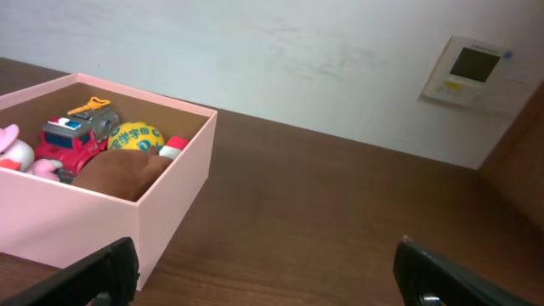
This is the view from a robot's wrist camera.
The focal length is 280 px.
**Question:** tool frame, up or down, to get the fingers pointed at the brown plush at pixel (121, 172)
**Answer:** To aim directly at the brown plush at pixel (121, 172), the end effector must shift, in its own frame, down.

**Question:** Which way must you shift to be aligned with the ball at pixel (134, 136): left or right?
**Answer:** With respect to the fingers, the ball at pixel (134, 136) is located on the left.

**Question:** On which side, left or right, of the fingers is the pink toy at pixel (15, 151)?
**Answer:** Relative to my fingers, the pink toy at pixel (15, 151) is on my left.

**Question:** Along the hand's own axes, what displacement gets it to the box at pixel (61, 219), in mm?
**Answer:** The hand-frame displacement from the fingertips to the box at pixel (61, 219) is 155 mm left, 59 mm down and 91 mm forward.

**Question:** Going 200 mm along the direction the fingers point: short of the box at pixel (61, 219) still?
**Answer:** No

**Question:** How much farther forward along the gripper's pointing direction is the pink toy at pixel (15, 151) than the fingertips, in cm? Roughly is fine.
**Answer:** Moving straight along its axis, the tool tip reaches the level of the pink toy at pixel (15, 151) after 14 cm.

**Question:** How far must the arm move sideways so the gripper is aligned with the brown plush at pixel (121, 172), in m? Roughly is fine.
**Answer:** With respect to the gripper tips, the lateral displacement of the brown plush at pixel (121, 172) is 0.14 m left.

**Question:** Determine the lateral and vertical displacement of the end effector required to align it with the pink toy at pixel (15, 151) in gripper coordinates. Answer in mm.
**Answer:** In the end effector's frame, pointing the fingers straight at the pink toy at pixel (15, 151) calls for a shift of 218 mm left and 26 mm down.

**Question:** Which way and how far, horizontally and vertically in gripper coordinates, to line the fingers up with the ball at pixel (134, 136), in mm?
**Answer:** To line the gripper up with the ball at pixel (134, 136) in its own frame, it should move 161 mm left and 47 mm down.

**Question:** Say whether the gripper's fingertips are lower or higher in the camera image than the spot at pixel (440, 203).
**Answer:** In the camera image, the gripper's fingertips appear lower than the spot at pixel (440, 203).

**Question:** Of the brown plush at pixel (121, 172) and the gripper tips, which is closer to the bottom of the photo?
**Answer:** The gripper tips are closer to the bottom edge than the brown plush at pixel (121, 172).

